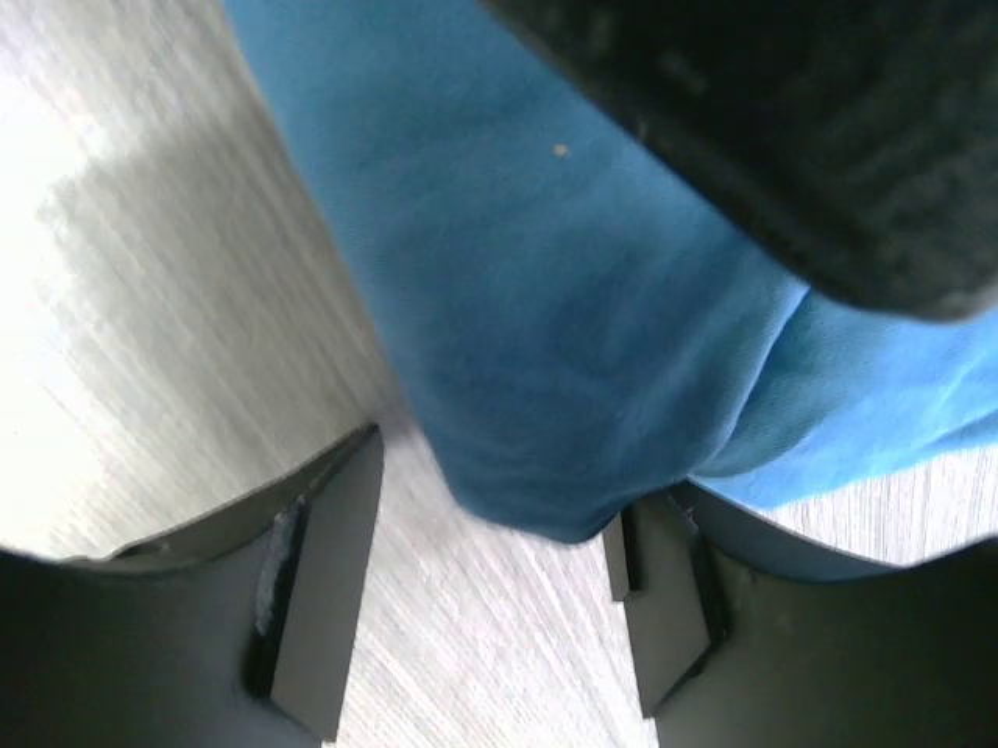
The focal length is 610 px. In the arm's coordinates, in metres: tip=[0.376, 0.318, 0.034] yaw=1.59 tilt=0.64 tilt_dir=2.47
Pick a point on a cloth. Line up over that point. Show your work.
Cloth: pixel (594, 342)
Spot straight below the gripper: (489, 447)
Error right in the image ≈ 0.000 m
Error up in the image ≈ 0.041 m
Image right, in the arm's axes = (cos(yaw), sin(yaw)) = (cos(1.59), sin(1.59)) = (-0.019, 1.000)
Image up, in the arm's axes = (-sin(yaw), cos(yaw)) = (-1.000, -0.019)
Move = error right × image right + error up × image up = 0.000 × (-0.019, 1.000) + 0.041 × (-1.000, -0.019) = (-0.041, -0.001) m
Goal = tip + move = (0.376, 0.318) + (-0.041, -0.001) = (0.335, 0.317) m
Length of the move = √((-0.041)² + (-0.001)²) = 0.041 m
Lined up already (within 0.02 m)? 0.041 ≥ 0.02, so no
